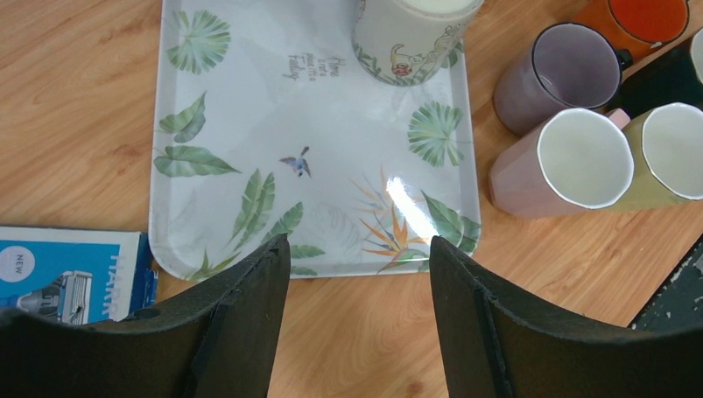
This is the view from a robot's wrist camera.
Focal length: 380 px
(1) Please tell me the depth of the spot at pixel (490, 189) as seen from the camera.
[1] 181 millimeters
[2] 1621 millimeters
[3] 780 millimeters
[4] 375 millimeters
Solution: 4
(2) What's the depth of the spot at pixel (192, 309) in this frame?
[1] 21 millimeters
[2] 78 millimeters
[3] 50 millimeters
[4] 32 millimeters
Solution: 2
(3) Compared with the spot at pixel (376, 380), is the spot at pixel (476, 119) closer to the camera?
[1] No
[2] Yes
Solution: 1
(4) Depth to the spot at pixel (503, 269), please.
[1] 380 millimeters
[2] 191 millimeters
Solution: 1
(5) What's the distance to the spot at pixel (90, 63) from the camera position?
[1] 376 millimeters
[2] 114 millimeters
[3] 683 millimeters
[4] 207 millimeters
Solution: 1
(6) Range to the spot at pixel (78, 319)?
[1] 304 millimeters
[2] 531 millimeters
Solution: 1
(7) If you measured straight from the spot at pixel (476, 119) to the spot at pixel (490, 189) with a ruler, what would you get?
[1] 85 millimeters
[2] 39 millimeters
Solution: 1
(8) Measure the spot at pixel (192, 309) to the spot at pixel (90, 63), straight line.
[1] 404 millimeters
[2] 1692 millimeters
[3] 198 millimeters
[4] 827 millimeters
Solution: 1
